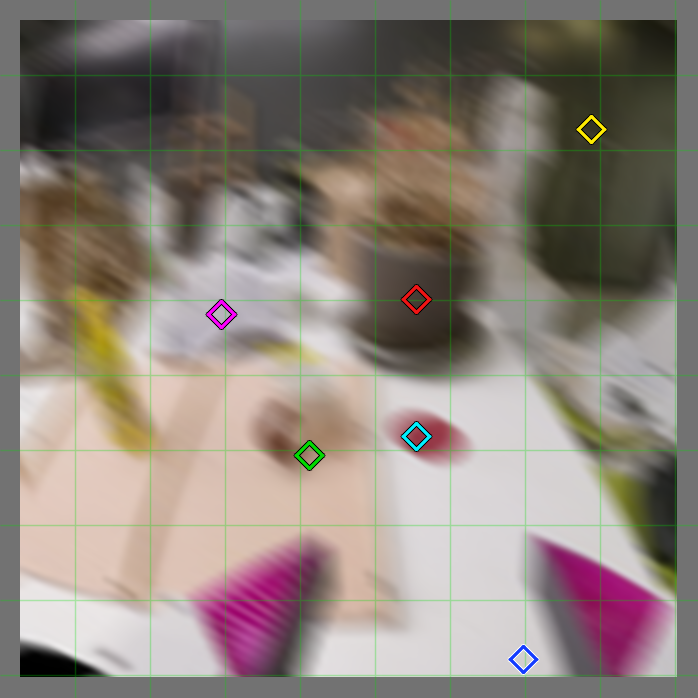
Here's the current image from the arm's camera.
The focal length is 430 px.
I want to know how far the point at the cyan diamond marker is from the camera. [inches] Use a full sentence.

The camera is separated from the point at the cyan diamond marker by 22.9 inches.

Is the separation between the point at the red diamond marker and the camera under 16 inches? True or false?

false

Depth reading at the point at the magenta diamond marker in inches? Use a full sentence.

The z-distance from the camera to the point at the magenta diamond marker is 35.6 inches.

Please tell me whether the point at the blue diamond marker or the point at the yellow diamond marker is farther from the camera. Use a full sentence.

Of the point at the blue diamond marker and the point at the yellow diamond marker, the one farther from the camera is the point at the yellow diamond marker.

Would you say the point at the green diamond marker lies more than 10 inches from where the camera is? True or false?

true

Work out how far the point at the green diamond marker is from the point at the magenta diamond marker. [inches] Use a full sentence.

The distance separating the point at the green diamond marker and the point at the magenta diamond marker is roughly 18.7 inches.

